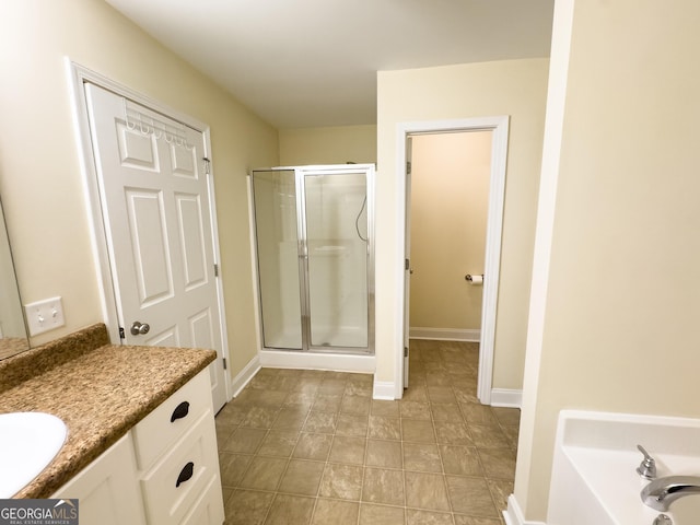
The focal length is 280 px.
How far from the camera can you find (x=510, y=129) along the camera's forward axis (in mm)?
1851

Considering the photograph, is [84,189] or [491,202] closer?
[84,189]

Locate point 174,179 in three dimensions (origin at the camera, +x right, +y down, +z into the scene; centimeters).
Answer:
(-102, -48, 164)

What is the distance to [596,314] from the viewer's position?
102 centimetres

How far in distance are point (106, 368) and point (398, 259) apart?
1.65 metres

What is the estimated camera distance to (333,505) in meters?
1.39

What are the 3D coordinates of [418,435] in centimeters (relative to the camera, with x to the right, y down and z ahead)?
(45, 113, 184)

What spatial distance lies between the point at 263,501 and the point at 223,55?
8.00 ft

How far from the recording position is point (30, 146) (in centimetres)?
99

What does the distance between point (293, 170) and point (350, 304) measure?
1449 mm

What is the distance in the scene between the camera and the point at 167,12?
1.31 meters

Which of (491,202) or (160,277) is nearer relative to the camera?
(160,277)

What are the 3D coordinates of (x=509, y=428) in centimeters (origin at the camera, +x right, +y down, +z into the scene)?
(107, 112, 191)

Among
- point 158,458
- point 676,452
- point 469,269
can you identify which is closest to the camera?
point 158,458

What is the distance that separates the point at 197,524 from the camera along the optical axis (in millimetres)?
1070

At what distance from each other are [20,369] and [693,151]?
2294 millimetres

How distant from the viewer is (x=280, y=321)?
297 centimetres

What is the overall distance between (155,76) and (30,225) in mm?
1009

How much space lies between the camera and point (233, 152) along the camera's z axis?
7.39 feet

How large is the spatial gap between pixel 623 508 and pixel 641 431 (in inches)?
12.7

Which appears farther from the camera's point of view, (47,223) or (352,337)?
(352,337)

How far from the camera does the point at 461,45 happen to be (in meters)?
1.62

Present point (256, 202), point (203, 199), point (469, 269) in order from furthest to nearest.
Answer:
point (469, 269) > point (256, 202) > point (203, 199)
